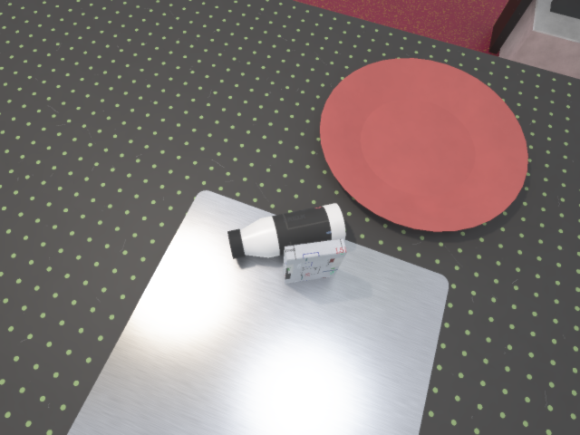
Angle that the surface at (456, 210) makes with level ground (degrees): 23
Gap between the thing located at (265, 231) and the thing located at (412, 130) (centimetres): 2
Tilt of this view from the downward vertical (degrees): 24
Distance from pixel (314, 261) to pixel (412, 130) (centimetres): 25
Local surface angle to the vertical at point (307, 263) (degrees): 0
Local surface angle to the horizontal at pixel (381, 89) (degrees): 20
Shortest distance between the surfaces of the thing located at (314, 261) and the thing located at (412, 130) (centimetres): 7
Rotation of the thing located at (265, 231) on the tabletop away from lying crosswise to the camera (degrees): 13
